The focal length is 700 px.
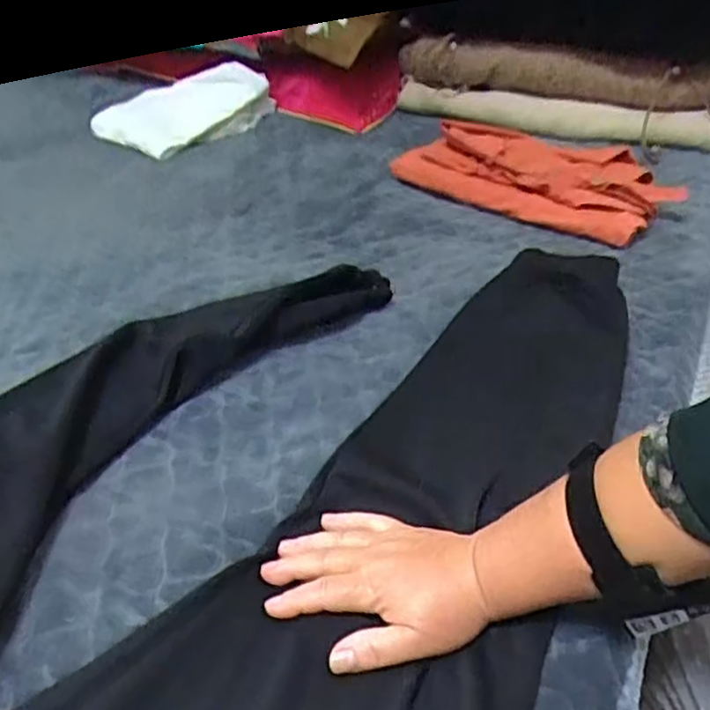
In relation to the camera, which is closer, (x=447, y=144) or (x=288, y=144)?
(x=447, y=144)

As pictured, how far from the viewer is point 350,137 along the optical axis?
3.726 feet

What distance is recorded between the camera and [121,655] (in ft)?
1.380

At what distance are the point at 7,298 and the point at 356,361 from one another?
38.9cm

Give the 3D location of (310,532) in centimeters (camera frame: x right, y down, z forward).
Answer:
(-3.2, 12.6, 49.5)

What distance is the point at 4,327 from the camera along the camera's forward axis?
700 millimetres

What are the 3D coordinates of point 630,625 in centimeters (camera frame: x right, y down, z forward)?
(16.7, 16.5, 42.4)

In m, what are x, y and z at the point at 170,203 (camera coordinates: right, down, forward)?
(-0.239, -0.196, 0.905)

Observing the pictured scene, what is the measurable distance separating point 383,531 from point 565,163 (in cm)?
61.2

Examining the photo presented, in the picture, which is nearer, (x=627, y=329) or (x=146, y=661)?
(x=146, y=661)

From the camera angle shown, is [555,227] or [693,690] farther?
[555,227]

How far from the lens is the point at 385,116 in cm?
120.1

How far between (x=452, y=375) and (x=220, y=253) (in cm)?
33.0

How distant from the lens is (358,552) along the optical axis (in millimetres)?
461

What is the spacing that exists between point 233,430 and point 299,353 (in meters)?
0.111

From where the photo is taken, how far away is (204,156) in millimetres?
1046

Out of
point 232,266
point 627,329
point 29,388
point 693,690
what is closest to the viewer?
point 693,690

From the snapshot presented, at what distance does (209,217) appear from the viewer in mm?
898

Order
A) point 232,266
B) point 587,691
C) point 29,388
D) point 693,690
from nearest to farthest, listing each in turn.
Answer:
point 587,691, point 693,690, point 29,388, point 232,266

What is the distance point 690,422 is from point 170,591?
1.087 feet

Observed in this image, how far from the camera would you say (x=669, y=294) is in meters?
0.722

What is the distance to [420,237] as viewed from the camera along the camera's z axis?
2.749 feet

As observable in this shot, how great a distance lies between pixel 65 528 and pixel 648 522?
0.384 m
